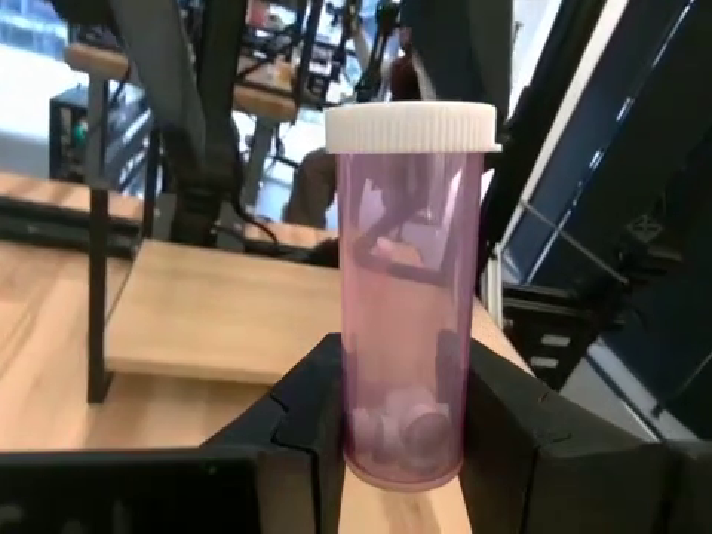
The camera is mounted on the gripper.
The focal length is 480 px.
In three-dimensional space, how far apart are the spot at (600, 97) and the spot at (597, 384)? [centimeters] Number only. 164.9
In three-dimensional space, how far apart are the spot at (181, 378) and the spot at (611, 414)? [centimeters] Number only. 211.7
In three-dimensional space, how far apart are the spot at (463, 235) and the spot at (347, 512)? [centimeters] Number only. 32.5
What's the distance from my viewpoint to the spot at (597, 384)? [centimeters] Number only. 222.2
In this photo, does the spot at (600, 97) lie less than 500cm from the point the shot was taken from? Yes.
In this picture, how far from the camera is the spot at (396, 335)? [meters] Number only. 0.077
